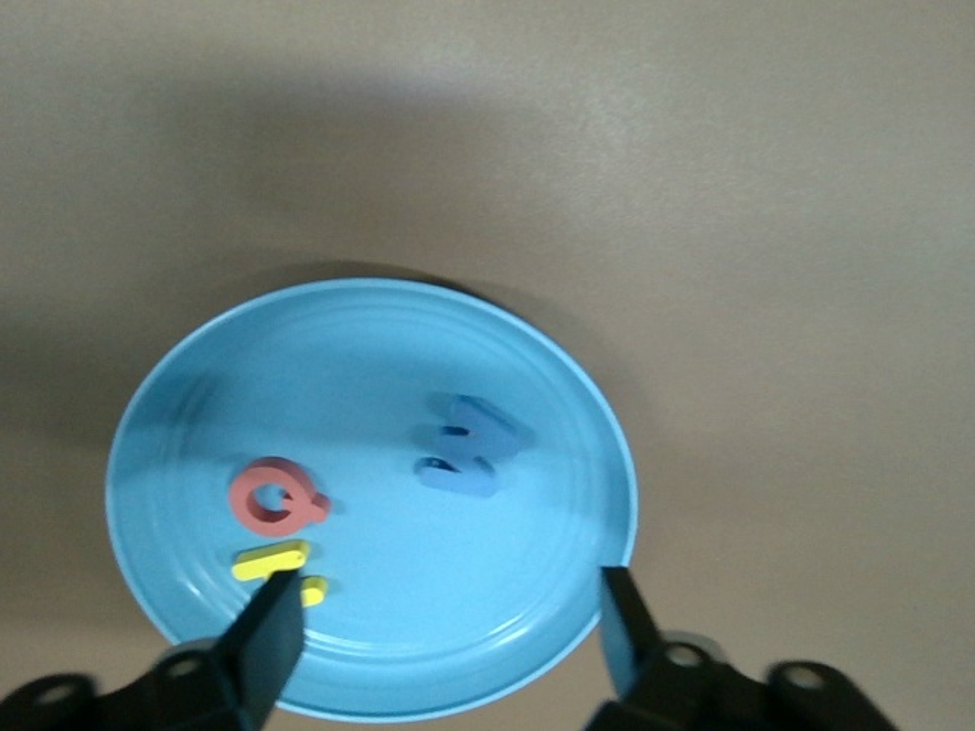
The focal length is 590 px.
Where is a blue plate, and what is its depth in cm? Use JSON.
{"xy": [462, 593], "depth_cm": 25.9}
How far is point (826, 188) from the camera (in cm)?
21.4
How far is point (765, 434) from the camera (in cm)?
24.7
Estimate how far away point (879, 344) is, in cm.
23.6
